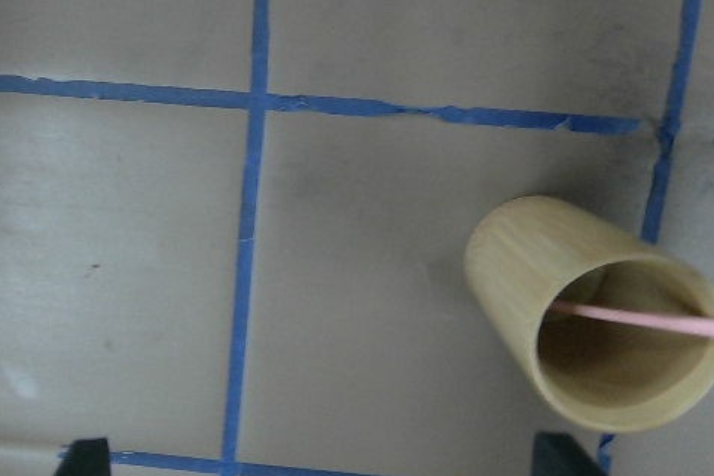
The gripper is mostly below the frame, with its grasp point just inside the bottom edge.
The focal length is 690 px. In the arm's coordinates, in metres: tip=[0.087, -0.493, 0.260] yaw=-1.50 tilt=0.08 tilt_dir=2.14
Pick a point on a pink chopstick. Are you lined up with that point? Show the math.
Pink chopstick: at (684, 325)
Where the gripper would land: (316, 241)
Offset right in the image ≈ 0.159 m
Offset up in the image ≈ -0.016 m
Image right, in the arm's axes = (cos(yaw), sin(yaw)) = (cos(-1.50), sin(-1.50)) = (0.071, -0.997)
Image up, in the arm's axes = (-sin(yaw), cos(yaw)) = (0.997, 0.071)
Move = offset right × image right + offset up × image up = 0.159 × (0.071, -0.997) + (-0.016) × (0.997, 0.071) = (-0.005, -0.160) m
Target = tip + move = (0.087, -0.493) + (-0.005, -0.160) = (0.082, -0.653) m
Length of the move = √((-0.005)² + (-0.160)²) = 0.160 m
Lined up (within 0.02 m)? 0.160 ≥ 0.02, so no
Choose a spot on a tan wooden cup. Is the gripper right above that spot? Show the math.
Tan wooden cup: at (612, 377)
Where the gripper would land: (316, 241)
Offset right in the image ≈ 0.142 m
Offset up in the image ≈ -0.051 m
Image right, in the arm's axes = (cos(yaw), sin(yaw)) = (cos(-1.50), sin(-1.50)) = (0.071, -0.997)
Image up, in the arm's axes = (-sin(yaw), cos(yaw)) = (0.997, 0.071)
Move = offset right × image right + offset up × image up = 0.142 × (0.071, -0.997) + (-0.051) × (0.997, 0.071) = (-0.041, -0.145) m
Target = tip + move = (0.087, -0.493) + (-0.041, -0.145) = (0.046, -0.638) m
Length of the move = √((-0.041)² + (-0.145)²) = 0.151 m
Lined up (within 0.02 m)? 0.151 ≥ 0.02, so no
